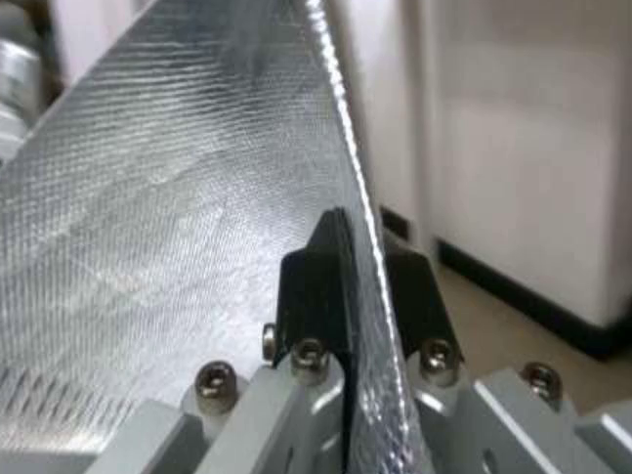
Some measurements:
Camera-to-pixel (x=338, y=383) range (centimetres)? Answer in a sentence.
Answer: Pixel (x=338, y=383) is at a depth of 9.3 centimeters.
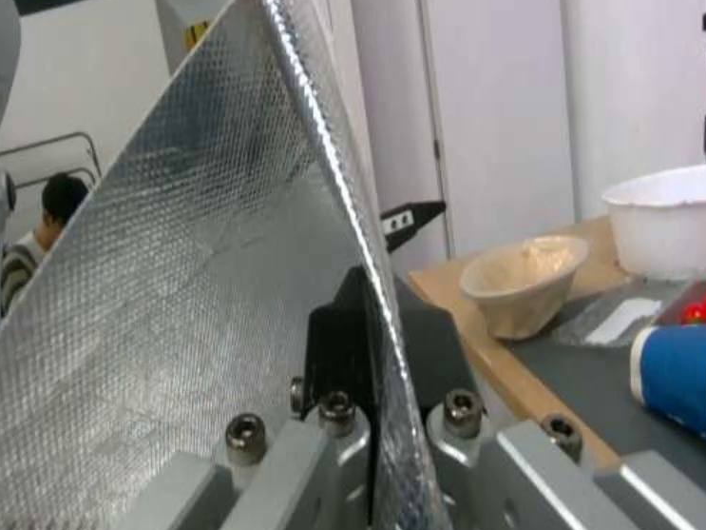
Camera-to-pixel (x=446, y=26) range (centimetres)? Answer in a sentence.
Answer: Pixel (x=446, y=26) is at a depth of 123.1 centimeters.
